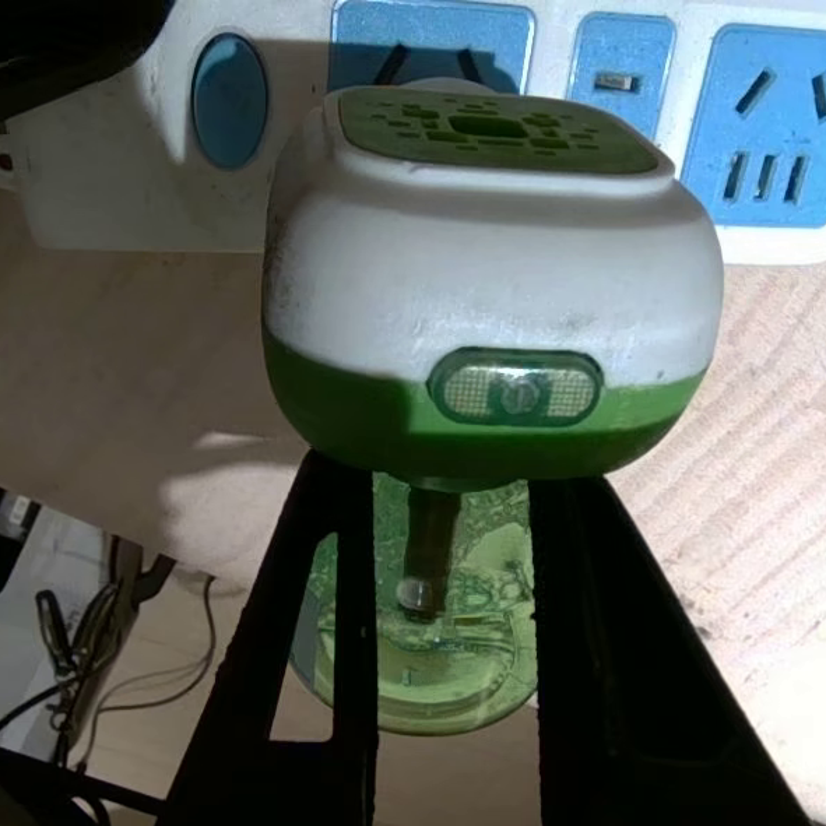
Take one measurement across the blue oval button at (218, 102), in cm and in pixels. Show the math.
True size ~ 1.4 cm
Opposite edges: (192, 102), (267, 102)
Apparent size = 267 - 192 = 75 px
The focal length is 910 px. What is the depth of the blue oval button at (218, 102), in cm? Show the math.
Distance = focal length * true size / apparent size = 910 * 1.4 / 75 = 17.0 cm
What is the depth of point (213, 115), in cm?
16.7
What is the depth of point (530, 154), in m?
0.097
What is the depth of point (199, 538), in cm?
23.3
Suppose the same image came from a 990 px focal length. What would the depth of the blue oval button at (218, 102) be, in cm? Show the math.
Distance = focal length * true size / apparent size = 990 * 1.4 / 75 = 18.5 cm
